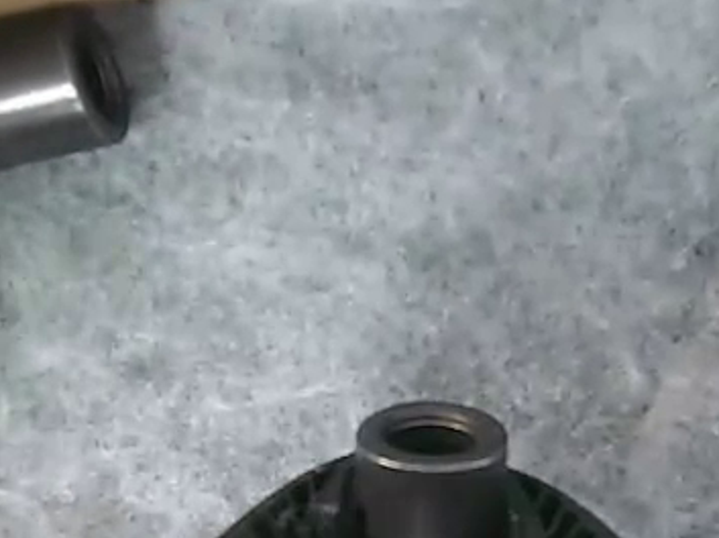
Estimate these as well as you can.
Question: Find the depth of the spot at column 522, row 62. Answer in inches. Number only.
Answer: 5.2

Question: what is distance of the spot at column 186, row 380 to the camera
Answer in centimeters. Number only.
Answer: 14.2

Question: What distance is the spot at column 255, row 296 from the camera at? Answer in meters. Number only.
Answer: 0.140

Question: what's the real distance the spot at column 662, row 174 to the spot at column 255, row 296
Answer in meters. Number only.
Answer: 0.062

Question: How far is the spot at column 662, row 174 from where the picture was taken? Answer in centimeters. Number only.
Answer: 12.9

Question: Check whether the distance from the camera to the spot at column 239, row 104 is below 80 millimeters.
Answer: Nope

